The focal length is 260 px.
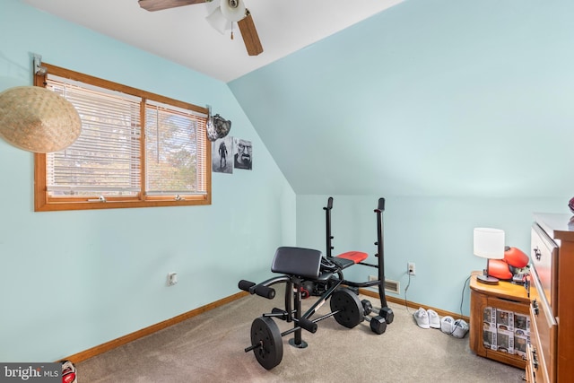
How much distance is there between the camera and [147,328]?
8.04 ft

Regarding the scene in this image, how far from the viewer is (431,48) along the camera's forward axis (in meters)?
1.84

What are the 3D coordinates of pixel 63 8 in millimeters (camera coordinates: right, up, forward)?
(-1584, 1295, 1873)

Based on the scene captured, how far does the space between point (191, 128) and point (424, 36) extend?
2.24m

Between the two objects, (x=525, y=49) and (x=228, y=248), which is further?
(x=228, y=248)

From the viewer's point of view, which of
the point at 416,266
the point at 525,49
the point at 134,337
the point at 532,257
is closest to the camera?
the point at 532,257

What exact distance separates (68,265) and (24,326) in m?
0.44

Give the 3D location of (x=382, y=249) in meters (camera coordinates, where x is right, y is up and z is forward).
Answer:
(0.99, -0.60, 2.75)

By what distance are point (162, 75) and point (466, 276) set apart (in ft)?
11.8

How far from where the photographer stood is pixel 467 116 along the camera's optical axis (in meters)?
2.06

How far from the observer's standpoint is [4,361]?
1768 mm

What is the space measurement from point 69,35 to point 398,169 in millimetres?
3100

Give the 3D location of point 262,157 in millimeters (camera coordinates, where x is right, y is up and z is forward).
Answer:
(-335, 463, 3596)

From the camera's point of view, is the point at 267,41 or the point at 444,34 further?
the point at 267,41

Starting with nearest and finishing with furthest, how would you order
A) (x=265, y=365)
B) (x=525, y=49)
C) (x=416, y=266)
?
(x=525, y=49)
(x=265, y=365)
(x=416, y=266)

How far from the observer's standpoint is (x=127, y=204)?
2.34m

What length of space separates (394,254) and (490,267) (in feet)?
3.22

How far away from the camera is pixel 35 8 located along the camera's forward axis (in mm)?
1883

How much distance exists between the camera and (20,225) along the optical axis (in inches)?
72.1

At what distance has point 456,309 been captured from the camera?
2.66m

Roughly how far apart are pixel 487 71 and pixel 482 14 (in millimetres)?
376

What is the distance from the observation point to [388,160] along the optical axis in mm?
2762

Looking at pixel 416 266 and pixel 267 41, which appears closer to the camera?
pixel 267 41
